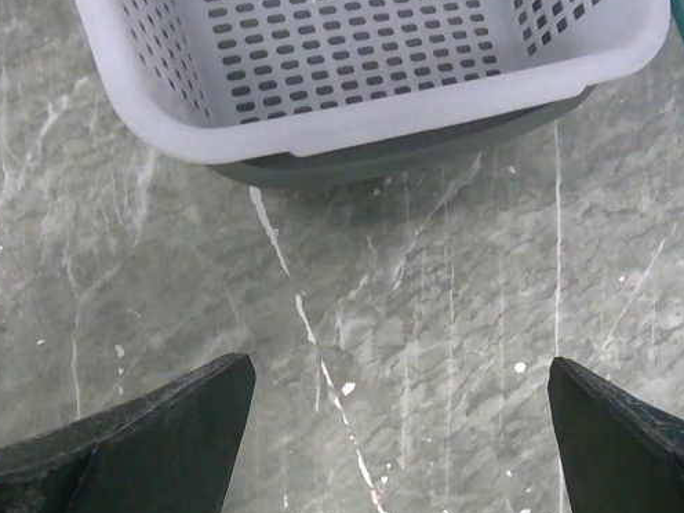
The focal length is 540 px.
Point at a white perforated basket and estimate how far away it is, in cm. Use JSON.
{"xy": [226, 66], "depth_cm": 31.8}
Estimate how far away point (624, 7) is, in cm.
27.7
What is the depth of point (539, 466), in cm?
35.3
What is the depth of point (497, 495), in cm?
34.5
